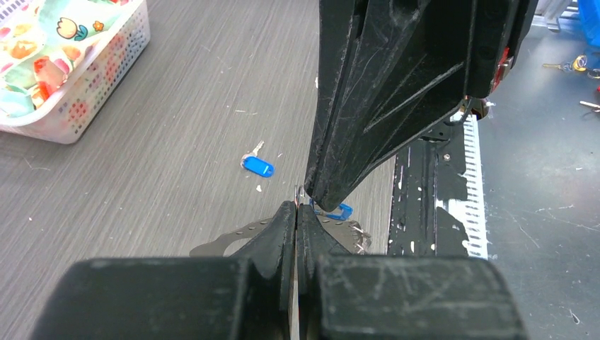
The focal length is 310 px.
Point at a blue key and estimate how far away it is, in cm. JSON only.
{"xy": [255, 164], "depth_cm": 46.4}
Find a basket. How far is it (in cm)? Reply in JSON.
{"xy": [56, 123], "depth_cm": 42.9}
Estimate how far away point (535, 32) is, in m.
0.626
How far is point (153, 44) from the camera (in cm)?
61.4
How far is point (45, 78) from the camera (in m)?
0.390
